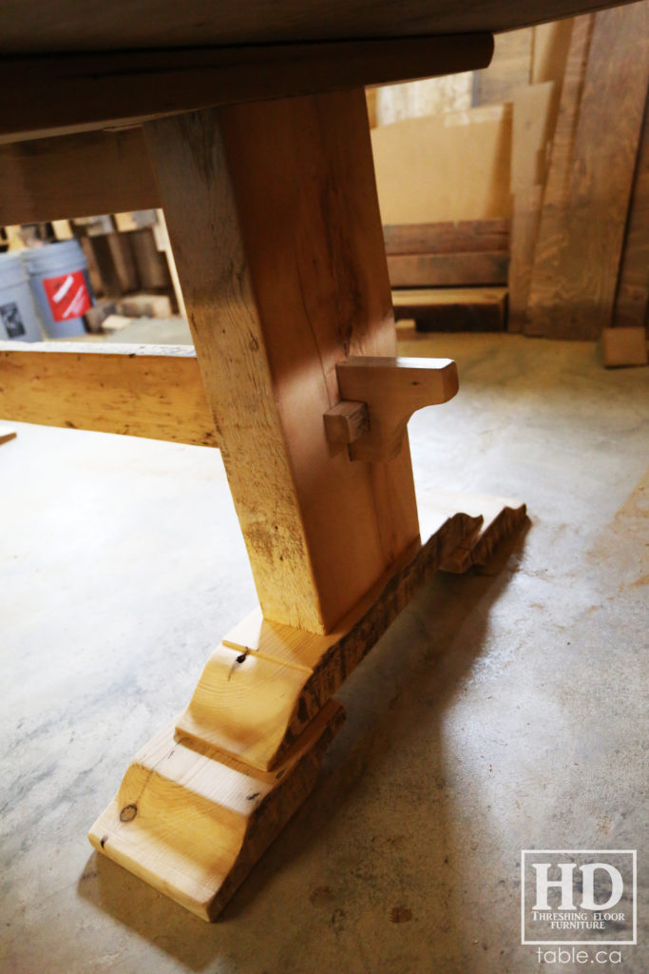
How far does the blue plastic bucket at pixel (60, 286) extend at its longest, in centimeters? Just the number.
30.6

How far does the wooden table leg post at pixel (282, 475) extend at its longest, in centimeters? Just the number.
78.9

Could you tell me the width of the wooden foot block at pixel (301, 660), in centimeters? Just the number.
11.5

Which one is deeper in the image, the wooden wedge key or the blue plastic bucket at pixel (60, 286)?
blue plastic bucket

